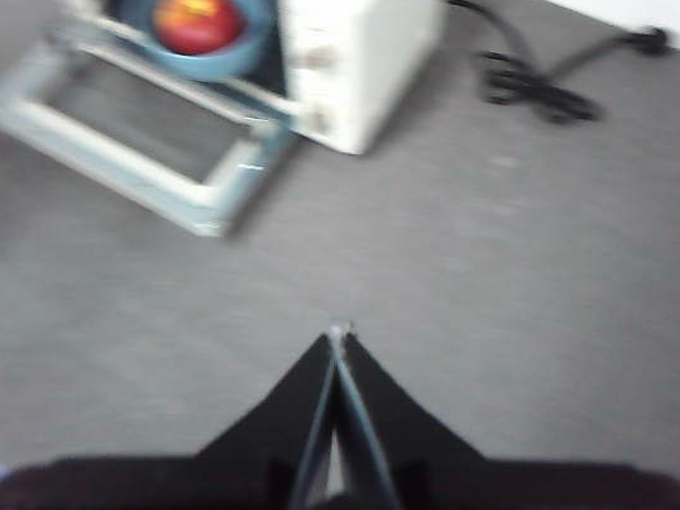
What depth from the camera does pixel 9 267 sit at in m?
0.541

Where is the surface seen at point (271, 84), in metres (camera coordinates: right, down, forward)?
(-0.070, -0.174, 0.575)

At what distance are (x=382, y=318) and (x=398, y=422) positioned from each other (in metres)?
0.440

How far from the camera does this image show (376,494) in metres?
0.084

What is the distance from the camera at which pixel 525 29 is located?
2.334 feet

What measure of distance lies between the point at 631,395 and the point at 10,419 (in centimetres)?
52.4

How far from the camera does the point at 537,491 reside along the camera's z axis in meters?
0.055

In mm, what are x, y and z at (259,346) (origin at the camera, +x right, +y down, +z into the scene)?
(-72, 81, 512)

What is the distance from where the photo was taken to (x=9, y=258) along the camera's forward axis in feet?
1.791

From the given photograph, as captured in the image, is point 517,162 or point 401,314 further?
point 517,162

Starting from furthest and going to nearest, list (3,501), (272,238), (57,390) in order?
(272,238) → (57,390) → (3,501)

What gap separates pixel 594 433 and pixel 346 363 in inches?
17.56

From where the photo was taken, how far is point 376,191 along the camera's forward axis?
59.3cm

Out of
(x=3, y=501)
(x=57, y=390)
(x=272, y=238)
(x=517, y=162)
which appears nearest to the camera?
(x=3, y=501)

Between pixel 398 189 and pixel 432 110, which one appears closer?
pixel 398 189

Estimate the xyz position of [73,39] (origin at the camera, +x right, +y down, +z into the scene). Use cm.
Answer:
(-32.0, -25.9, 68.1)

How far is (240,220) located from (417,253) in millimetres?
181

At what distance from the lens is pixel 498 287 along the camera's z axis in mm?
544

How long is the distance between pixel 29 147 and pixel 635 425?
64.7 centimetres

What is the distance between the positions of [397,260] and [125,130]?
1.089 ft

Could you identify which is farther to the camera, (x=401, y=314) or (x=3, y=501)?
(x=401, y=314)

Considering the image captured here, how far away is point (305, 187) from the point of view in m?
0.594

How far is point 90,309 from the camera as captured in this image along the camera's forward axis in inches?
20.64
